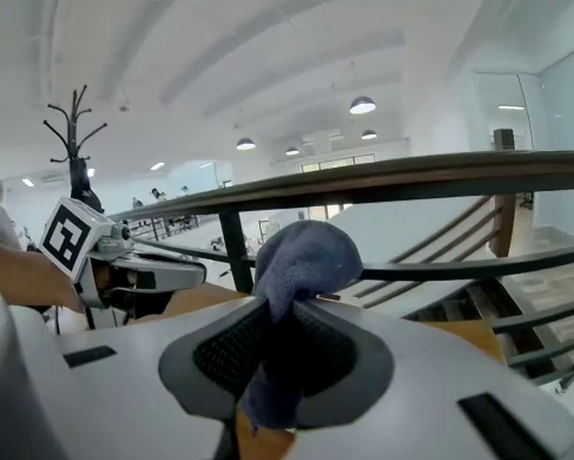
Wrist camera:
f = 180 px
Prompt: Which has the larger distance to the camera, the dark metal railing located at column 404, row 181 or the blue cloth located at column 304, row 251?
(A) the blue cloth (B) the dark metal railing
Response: B

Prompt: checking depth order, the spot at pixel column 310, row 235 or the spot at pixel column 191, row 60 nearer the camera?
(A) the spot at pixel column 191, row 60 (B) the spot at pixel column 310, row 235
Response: B

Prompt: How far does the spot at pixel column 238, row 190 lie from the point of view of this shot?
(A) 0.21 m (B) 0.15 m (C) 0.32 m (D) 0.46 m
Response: D

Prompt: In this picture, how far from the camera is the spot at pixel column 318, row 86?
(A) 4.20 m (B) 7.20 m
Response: A

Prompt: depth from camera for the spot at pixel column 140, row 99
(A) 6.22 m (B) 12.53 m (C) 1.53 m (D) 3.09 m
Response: D

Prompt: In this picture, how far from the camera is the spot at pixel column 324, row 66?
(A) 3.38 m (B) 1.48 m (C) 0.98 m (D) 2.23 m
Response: A

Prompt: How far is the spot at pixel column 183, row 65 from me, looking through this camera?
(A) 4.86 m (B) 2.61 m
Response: B

